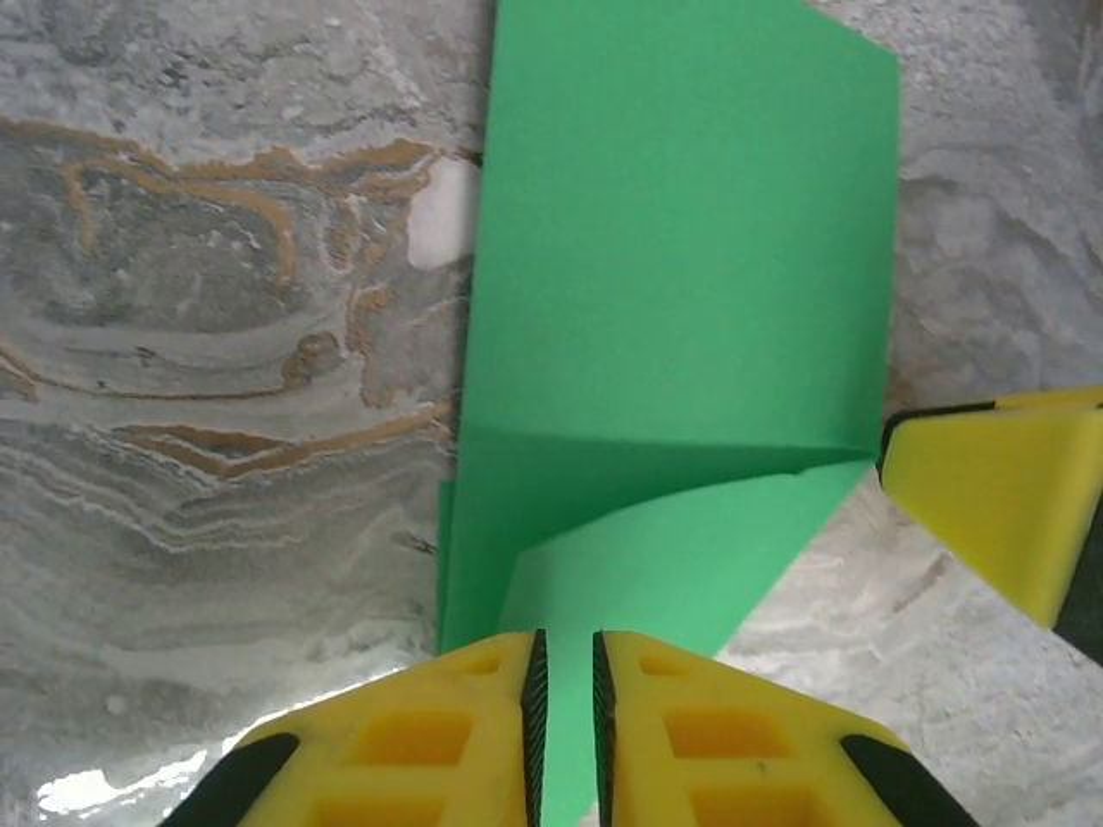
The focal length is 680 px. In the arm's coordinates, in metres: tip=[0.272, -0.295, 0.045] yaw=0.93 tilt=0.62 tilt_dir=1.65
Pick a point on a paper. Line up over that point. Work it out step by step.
Paper: pixel (679, 302)
Where the gripper would land: (491, 605)
Gap right in the image ≈ 0.038 m
Gap up in the image ≈ 0.054 m
Image right, in the arm's axes = (cos(yaw), sin(yaw)) = (cos(0.93), sin(0.93)) = (0.598, 0.802)
Image up, in the arm's axes = (-sin(yaw), cos(yaw)) = (-0.802, 0.598)
Move = gap right · image right + gap up · image up = 0.038 · (0.598, 0.802) + 0.054 · (-0.802, 0.598) = (-0.021, 0.063) m
Target = tip + move = (0.272, -0.295) + (-0.021, 0.063) = (0.251, -0.232) m
Distance to move = √((-0.021)² + 0.063²) = 0.066 m
Lined up before moving (within 0.02 m)? 0.066 ≥ 0.02, so no
